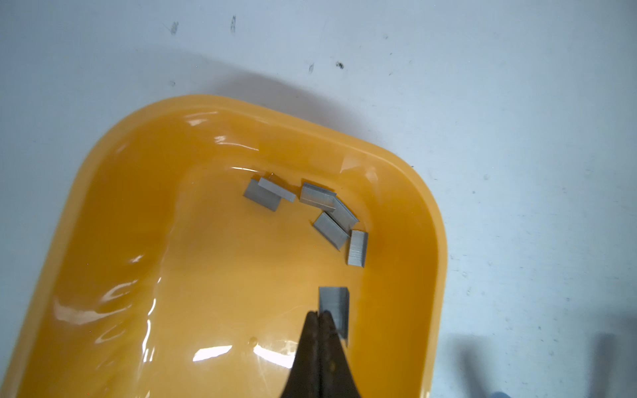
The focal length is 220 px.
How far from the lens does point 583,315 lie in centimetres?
21.0

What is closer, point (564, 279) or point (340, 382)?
point (340, 382)

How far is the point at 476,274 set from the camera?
0.191m

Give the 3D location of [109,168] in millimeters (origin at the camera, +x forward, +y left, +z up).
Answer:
(88, 82, 9)

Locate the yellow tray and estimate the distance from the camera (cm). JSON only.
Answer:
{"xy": [438, 241], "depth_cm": 11.1}

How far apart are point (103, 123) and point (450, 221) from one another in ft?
0.867

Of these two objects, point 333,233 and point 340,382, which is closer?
point 340,382

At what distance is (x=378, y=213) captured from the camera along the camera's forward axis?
158mm

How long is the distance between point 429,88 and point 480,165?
7.9 centimetres

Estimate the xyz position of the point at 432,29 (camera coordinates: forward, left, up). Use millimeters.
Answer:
(202, -104, 138)

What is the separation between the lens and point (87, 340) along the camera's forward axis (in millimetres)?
101

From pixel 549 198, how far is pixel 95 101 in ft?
1.237

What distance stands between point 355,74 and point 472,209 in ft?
0.485

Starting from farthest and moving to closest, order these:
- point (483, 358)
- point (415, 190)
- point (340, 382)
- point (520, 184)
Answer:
point (520, 184)
point (483, 358)
point (415, 190)
point (340, 382)

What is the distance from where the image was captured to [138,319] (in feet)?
0.440

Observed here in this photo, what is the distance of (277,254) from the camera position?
0.159m

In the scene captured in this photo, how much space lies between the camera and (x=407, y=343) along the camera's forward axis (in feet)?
0.383

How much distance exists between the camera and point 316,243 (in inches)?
6.49
